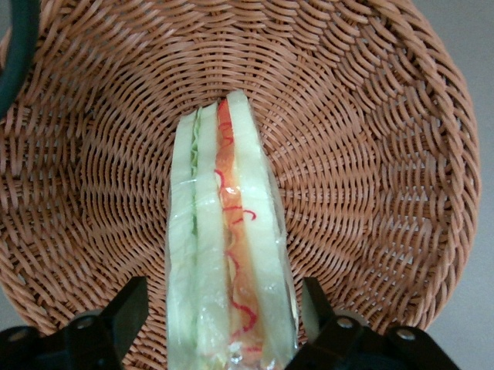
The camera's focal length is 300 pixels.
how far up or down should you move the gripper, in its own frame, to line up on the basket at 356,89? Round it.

It's 0.11 m up.

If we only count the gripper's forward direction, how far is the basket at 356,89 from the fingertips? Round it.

Around 0.05 m forward.

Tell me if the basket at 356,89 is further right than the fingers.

Yes.

